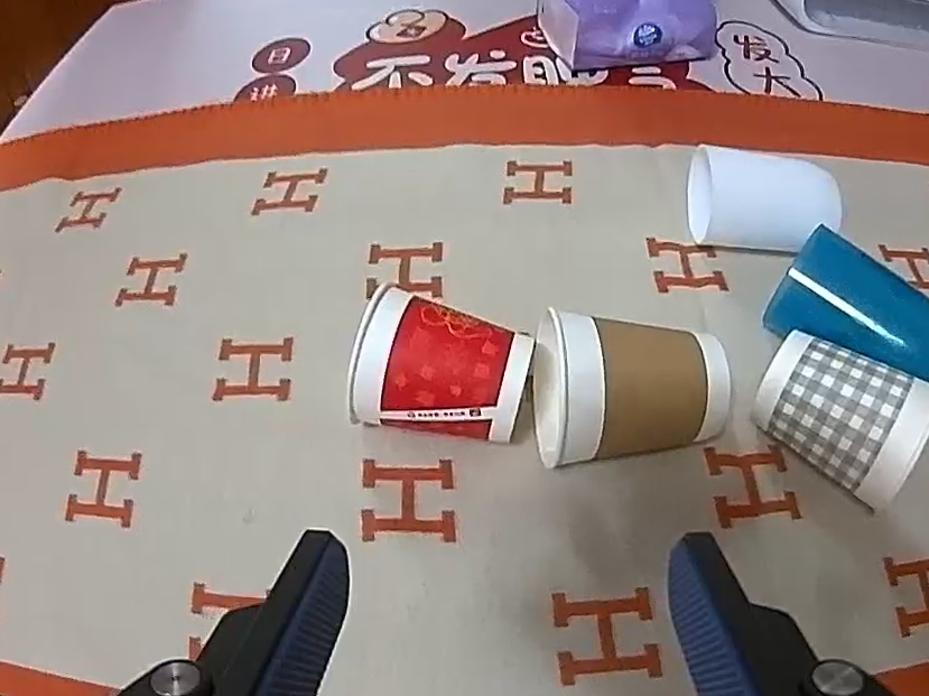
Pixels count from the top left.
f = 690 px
Input: If the purple tissue pack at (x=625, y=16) tows the red paper cup at (x=438, y=370) behind it, which way is the pair heading in the image, right or left?
Output: right
Input: Should the photographer's focus distance for the purple tissue pack be set nearer or farther compared with that for the red paper cup at (x=438, y=370)?
Output: farther
Input: In a mirrored copy of this image, which would be further right, the purple tissue pack or the red paper cup at (x=438, y=370)?
Output: the red paper cup
Input: To get the purple tissue pack sharp after focusing on the brown-sleeved paper cup at (x=613, y=386), would the focus have to move farther out?
Output: yes
Input: If the image were flipped horizontally, which would be further left, the brown-sleeved paper cup at (x=613, y=386) or the blue plastic cup at (x=837, y=295)?
Output: the blue plastic cup
Input: If this image were projected onto a see-through screen, is the blue plastic cup at (x=837, y=295) on the left or right for viewers behind the screen?
Output: left
